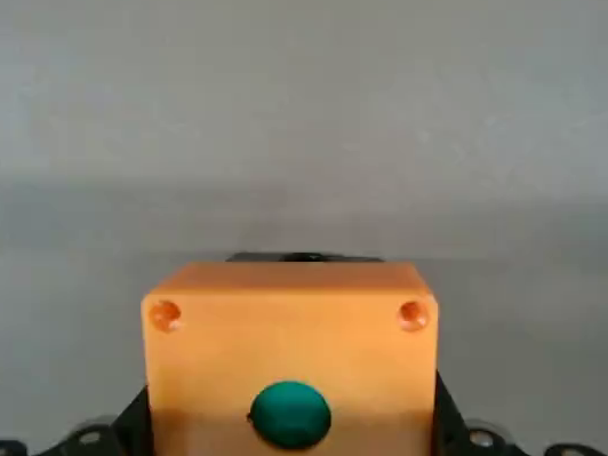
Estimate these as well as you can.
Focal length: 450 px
Say the depth of the green button. Give it in centimetres. Number only.
11.8
What's the distance between pixel (410, 433) and pixel (389, 436)? Give it in centimetres. Number only.
0.6
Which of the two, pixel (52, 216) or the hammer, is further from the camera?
Can't see any hammer.
Locate the orange button box with one point.
(289, 372)
depth of pixel (98, 54)
Give it in centimetres. Number only.
18.9
